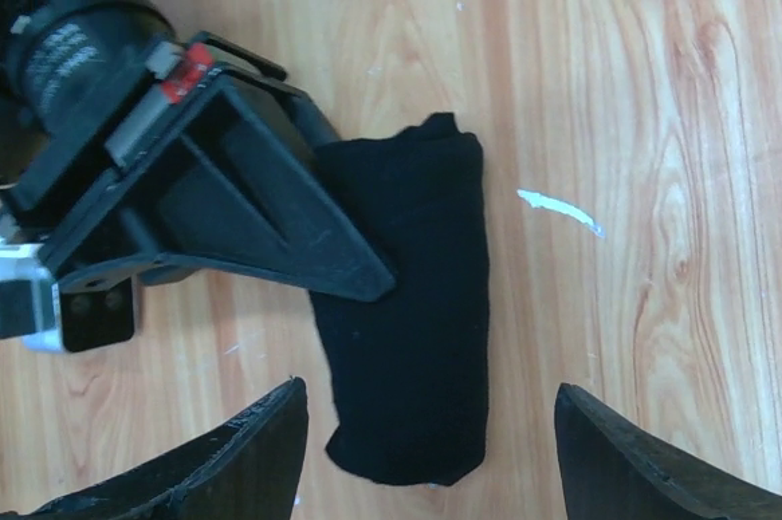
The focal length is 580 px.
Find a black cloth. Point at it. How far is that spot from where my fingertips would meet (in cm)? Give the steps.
Where the fingertips would meet: pixel (431, 395), depth ≈ 14.9 cm
Black cloth: pixel (404, 342), depth ≈ 19.6 cm
Forward = object depth − fingertip depth = 19.6 − 14.9 = 4.7 cm
Right of the fingertips ≈ -1.0 cm
Down from the fingertips ≈ -1.2 cm
Straight-line distance = √(forward² + right² + down²) = √(4.7² + (-1.0)² + (-1.2)²) = 5.0 cm
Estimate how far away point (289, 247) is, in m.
0.19
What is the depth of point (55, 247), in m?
0.20
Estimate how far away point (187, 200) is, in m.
0.19
